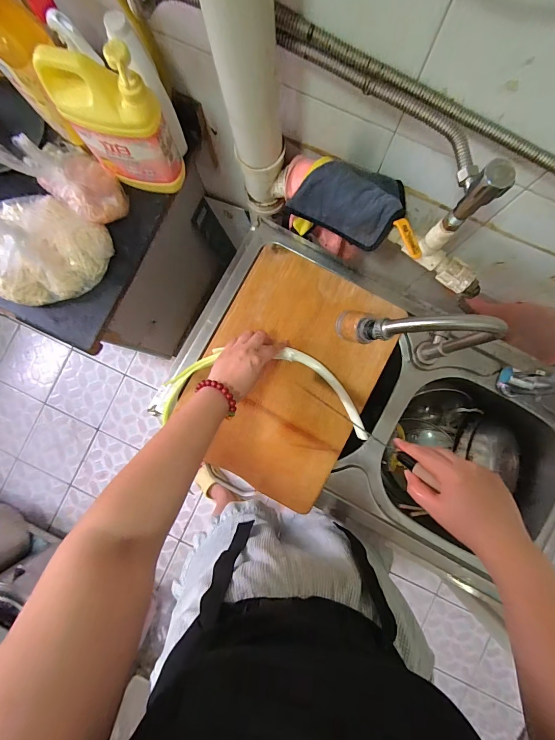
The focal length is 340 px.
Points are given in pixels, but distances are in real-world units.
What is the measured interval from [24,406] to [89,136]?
124.0 cm

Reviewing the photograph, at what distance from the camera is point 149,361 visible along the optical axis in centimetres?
138.6

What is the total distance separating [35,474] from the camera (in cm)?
133.5

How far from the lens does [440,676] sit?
4.186ft

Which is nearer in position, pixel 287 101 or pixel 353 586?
pixel 353 586

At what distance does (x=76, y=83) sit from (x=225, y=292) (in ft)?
1.096

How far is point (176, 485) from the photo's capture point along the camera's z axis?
1.200 ft

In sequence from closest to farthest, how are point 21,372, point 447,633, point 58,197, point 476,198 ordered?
point 476,198 < point 58,197 < point 447,633 < point 21,372

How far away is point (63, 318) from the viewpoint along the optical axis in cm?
63.7

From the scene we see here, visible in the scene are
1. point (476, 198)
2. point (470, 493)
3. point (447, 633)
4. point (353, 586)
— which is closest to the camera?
point (470, 493)

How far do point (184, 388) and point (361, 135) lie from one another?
0.494 meters

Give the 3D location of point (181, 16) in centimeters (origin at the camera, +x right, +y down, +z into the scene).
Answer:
(-14.1, -51.7, 49.0)

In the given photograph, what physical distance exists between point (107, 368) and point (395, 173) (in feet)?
4.127

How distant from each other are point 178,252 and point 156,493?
76.3cm

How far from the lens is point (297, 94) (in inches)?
19.69

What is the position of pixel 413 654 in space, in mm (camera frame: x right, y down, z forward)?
(162, 338, 398)

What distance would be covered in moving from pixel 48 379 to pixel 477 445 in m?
1.520

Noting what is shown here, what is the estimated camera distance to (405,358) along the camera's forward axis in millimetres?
614

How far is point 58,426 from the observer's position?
4.455 ft

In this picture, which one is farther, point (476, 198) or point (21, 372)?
point (21, 372)

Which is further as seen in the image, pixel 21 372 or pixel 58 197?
pixel 21 372

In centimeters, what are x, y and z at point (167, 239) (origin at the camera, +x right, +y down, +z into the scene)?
(-28.9, -34.4, 88.3)

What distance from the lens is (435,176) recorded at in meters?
0.518
